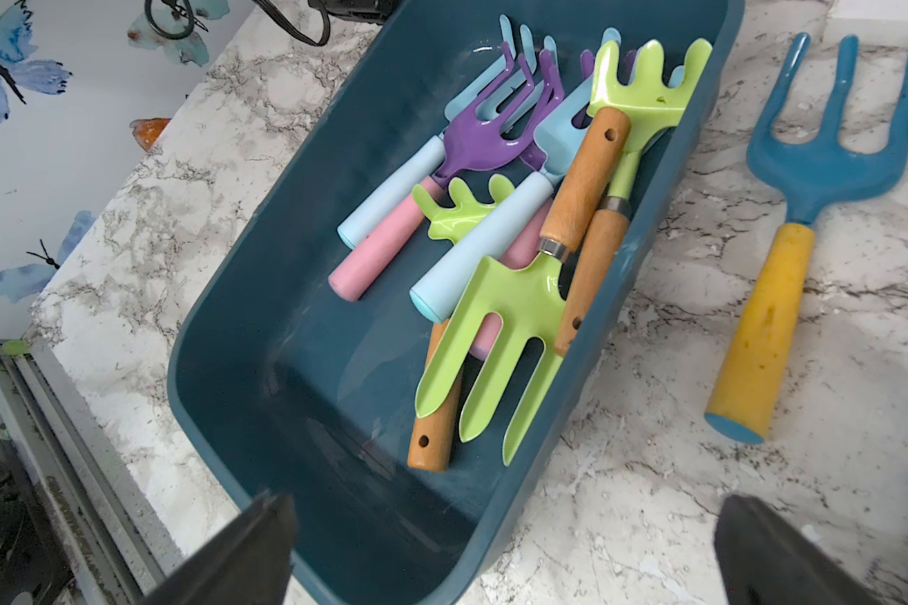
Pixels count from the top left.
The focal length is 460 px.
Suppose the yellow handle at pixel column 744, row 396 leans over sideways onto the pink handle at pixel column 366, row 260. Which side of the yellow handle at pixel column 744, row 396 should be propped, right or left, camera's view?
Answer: left
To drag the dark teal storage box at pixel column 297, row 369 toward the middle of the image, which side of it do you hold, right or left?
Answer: right
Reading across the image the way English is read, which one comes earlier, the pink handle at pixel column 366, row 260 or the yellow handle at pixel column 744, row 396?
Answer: the pink handle
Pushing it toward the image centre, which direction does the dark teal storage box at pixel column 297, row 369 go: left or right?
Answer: right
